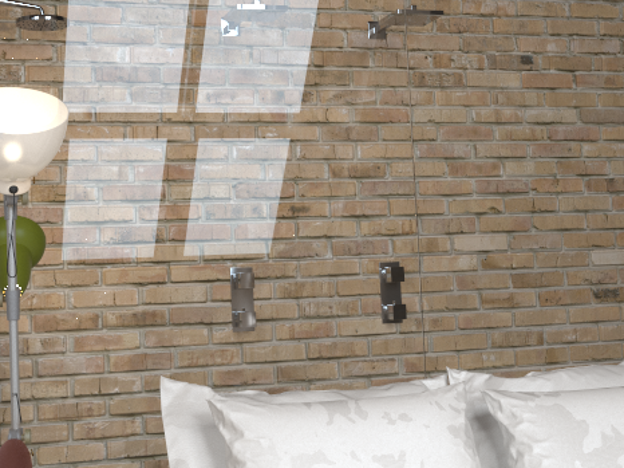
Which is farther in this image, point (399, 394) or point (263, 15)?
point (263, 15)

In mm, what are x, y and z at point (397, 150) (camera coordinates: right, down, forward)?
(268, -263, 3747)

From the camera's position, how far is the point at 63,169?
3.41 metres

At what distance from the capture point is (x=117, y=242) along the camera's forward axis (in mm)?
3444

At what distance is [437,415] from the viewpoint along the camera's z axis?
3.15m

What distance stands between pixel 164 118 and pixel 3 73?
48 centimetres

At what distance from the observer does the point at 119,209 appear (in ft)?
11.3

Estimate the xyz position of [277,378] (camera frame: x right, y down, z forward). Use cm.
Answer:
(-10, 43, 357)

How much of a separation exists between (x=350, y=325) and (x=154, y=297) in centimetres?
61

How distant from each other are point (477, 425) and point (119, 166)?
1274mm

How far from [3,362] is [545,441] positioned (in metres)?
1.50

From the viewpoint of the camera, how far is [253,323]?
3560 millimetres

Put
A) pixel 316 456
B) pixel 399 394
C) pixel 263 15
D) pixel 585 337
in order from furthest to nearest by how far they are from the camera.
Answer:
pixel 585 337
pixel 263 15
pixel 399 394
pixel 316 456

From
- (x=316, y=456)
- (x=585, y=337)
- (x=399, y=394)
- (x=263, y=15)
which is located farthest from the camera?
(x=585, y=337)

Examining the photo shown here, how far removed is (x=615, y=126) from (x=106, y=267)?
1776 mm

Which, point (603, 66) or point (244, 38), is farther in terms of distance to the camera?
point (603, 66)

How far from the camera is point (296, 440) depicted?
9.81 feet

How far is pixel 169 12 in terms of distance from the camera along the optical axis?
11.6ft

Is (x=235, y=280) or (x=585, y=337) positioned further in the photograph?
(x=585, y=337)

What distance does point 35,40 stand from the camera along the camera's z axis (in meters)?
3.40

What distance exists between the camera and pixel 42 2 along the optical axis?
3.42m

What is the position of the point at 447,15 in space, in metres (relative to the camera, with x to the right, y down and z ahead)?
(0.44, -0.71, 3.83)

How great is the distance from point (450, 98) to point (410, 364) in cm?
86
